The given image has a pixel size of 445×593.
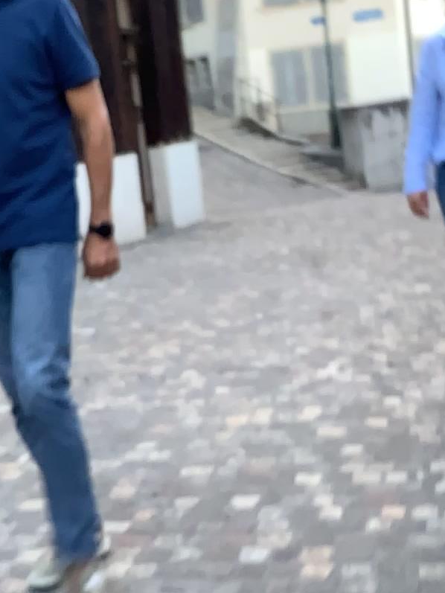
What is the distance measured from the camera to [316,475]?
3.87 metres

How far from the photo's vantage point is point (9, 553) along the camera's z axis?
11.4 ft

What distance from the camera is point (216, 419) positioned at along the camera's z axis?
4.67 meters

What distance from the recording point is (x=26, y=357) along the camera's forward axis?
3131 millimetres
